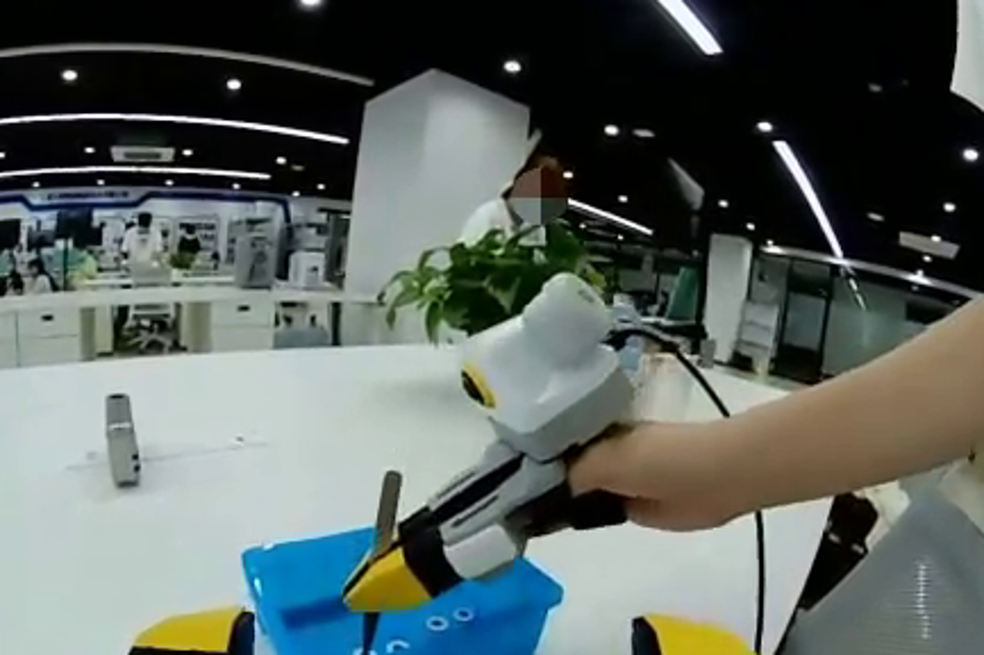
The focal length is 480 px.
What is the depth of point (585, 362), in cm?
21.3
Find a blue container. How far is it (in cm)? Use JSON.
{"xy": [439, 647], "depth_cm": 22.5}
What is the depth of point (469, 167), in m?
3.061
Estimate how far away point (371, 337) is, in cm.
339.4
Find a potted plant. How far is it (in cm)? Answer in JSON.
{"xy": [464, 285], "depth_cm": 77.0}
